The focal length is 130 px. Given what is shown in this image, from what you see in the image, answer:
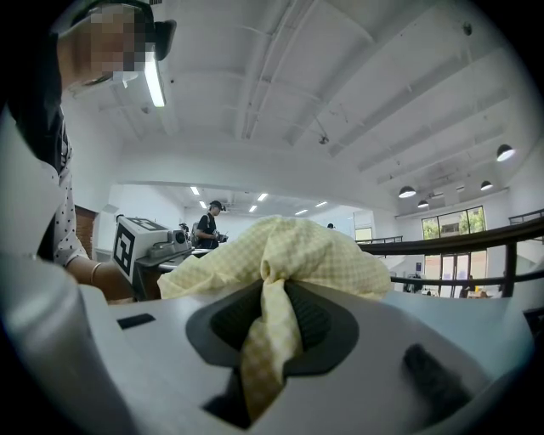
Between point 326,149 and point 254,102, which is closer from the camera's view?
point 254,102

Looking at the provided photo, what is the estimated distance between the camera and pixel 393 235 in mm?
5200

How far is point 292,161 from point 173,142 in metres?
2.96

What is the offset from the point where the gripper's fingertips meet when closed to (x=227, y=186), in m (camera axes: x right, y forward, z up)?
(-1.003, 2.500, 0.731)

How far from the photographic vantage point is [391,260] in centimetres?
432.0

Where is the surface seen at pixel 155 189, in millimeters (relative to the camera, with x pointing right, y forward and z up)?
(-4288, 3607, 1057)

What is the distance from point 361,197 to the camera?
4143mm

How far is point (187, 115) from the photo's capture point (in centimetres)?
196.8

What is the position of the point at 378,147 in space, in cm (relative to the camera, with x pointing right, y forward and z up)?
(319.6, 301.4, 218.3)

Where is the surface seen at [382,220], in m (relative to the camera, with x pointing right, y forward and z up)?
(4.809, 4.782, -0.100)

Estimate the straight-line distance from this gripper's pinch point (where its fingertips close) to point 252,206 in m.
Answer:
5.65

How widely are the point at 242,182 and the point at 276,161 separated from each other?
3.450 ft

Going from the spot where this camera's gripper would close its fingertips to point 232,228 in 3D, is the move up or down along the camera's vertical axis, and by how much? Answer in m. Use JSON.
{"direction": "down", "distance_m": 0.395}

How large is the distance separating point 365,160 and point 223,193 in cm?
555.8

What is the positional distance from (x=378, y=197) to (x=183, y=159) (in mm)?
6867

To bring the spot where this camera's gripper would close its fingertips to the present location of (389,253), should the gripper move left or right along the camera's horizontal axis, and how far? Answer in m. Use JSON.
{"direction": "right", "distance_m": 0.760}

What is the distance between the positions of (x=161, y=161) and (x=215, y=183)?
1.35 m

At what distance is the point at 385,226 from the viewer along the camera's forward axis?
4858mm

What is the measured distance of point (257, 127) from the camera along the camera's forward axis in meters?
2.65

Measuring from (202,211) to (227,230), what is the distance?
5.265 ft

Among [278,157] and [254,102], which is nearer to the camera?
[254,102]

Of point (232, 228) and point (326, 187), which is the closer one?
point (326, 187)

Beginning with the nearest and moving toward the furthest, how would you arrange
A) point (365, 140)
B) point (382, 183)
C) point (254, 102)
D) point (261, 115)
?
point (254, 102) < point (261, 115) < point (365, 140) < point (382, 183)

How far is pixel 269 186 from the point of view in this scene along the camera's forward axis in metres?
2.94

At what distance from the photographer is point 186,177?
2.31m

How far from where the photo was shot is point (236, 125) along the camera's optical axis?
234.7 cm

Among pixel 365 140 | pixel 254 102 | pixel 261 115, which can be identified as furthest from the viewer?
pixel 365 140
